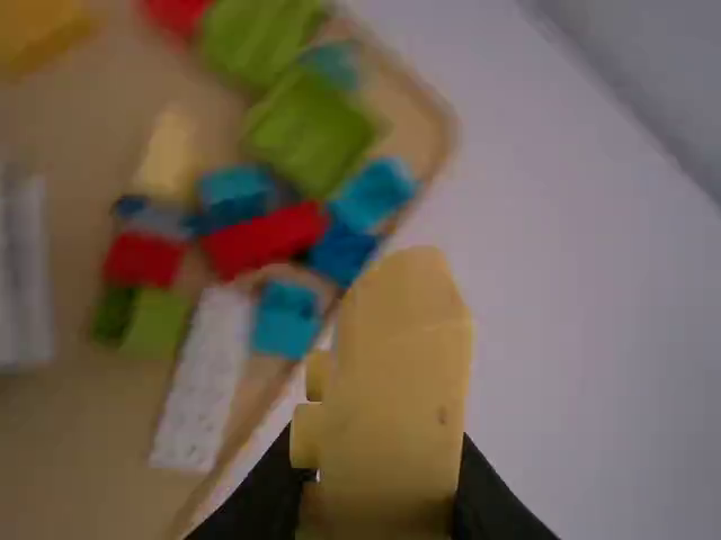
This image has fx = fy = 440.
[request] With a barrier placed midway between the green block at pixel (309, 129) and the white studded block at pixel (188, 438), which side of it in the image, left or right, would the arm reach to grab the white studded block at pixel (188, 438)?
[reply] Left.
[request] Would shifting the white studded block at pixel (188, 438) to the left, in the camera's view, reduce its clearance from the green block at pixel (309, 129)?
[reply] No.
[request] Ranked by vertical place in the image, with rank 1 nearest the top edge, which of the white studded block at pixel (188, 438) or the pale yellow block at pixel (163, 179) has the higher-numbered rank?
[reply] The white studded block.
